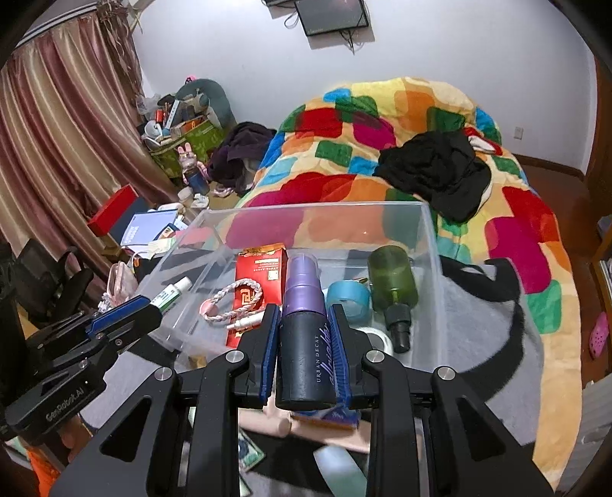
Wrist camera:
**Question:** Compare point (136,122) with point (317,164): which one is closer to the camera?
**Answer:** point (317,164)

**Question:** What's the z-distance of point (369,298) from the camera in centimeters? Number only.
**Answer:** 18.8

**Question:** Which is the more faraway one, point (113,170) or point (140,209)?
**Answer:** point (113,170)

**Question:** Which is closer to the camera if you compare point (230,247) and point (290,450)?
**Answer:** point (290,450)

